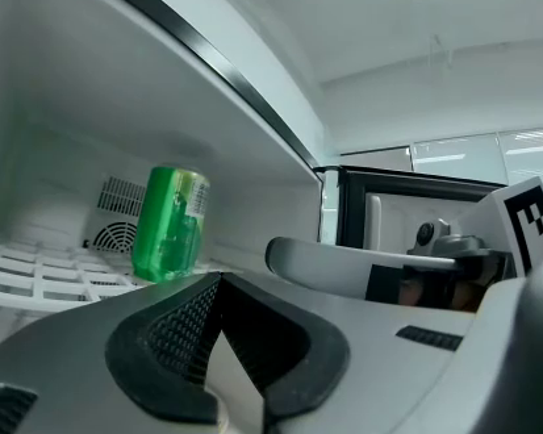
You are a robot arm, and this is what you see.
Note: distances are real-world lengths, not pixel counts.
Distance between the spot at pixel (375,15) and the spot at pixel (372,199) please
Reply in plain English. The actual distance between the spot at pixel (375,15) and the spot at pixel (372,199) is close to 2475 mm.
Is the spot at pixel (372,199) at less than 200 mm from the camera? No
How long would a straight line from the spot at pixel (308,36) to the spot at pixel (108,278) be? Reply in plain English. A straight line from the spot at pixel (308,36) to the spot at pixel (108,278) would be 2714 mm long.
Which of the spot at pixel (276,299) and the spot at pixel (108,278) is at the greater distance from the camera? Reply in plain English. Ranking the spot at pixel (276,299) and the spot at pixel (108,278) by depth, the farther comes out as the spot at pixel (108,278).
